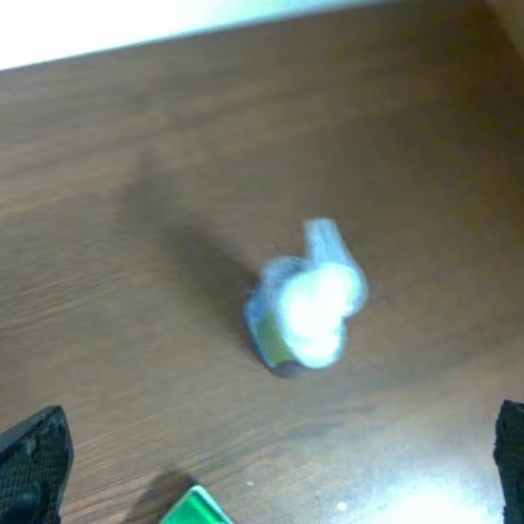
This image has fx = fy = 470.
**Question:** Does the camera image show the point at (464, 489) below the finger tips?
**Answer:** Yes

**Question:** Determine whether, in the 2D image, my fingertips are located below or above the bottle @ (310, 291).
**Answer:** Below

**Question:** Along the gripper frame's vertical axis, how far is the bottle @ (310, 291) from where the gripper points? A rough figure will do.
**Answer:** 3 in down

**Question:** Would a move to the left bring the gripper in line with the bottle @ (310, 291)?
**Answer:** No

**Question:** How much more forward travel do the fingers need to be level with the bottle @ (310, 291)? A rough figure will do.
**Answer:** Roughly 7 in

